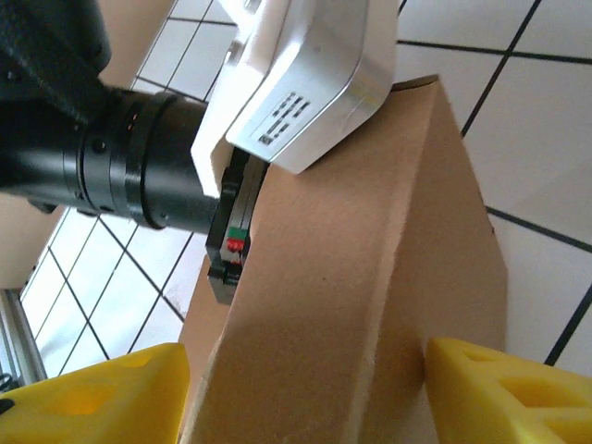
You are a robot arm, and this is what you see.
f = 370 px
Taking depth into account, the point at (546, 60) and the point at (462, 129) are 0.060 m apart.
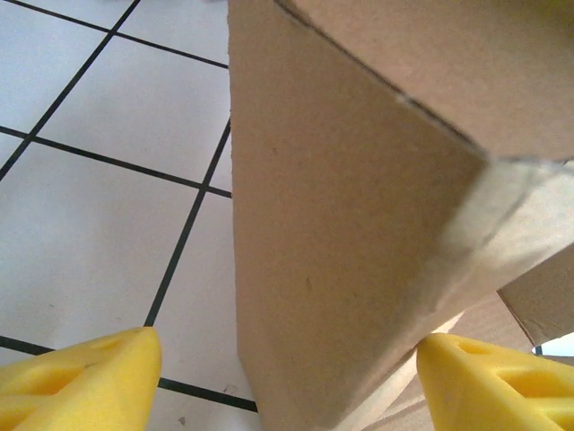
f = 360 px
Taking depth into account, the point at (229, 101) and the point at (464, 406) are 0.212 m apart.
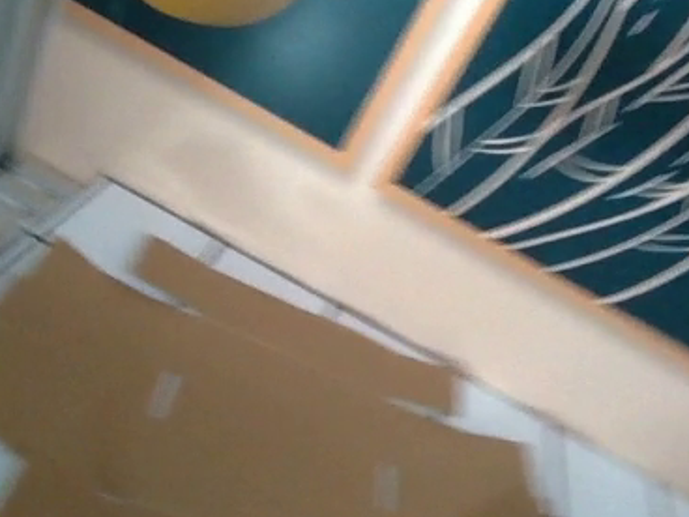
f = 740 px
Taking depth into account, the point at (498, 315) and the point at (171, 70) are 0.295 m apart.
